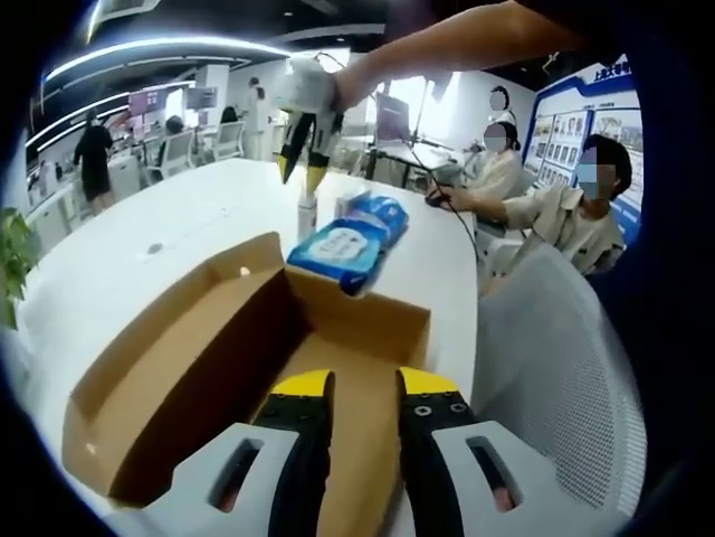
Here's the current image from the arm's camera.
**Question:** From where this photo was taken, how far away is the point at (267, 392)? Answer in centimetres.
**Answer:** roughly 20.2 centimetres

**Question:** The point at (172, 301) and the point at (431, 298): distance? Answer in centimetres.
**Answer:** roughly 38.3 centimetres

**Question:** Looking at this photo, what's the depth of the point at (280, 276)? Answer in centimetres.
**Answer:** roughly 23.0 centimetres

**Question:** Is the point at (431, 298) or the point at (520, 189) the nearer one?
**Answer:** the point at (431, 298)

